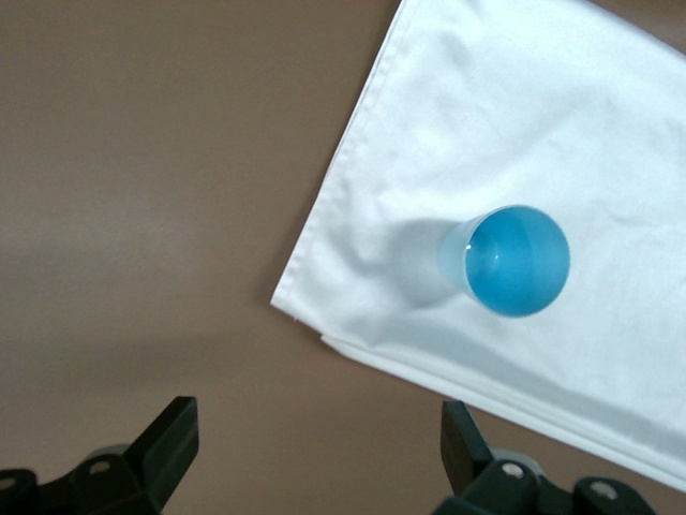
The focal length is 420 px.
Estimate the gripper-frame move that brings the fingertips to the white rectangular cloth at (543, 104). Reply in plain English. 18.1 cm to the right, 18.0 cm up and 20.9 cm forward in the gripper frame.
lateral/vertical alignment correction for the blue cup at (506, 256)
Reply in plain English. About 14.3 cm to the right and 5.0 cm up.
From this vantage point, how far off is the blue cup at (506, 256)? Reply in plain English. Roughly 34.4 cm from the viewpoint.
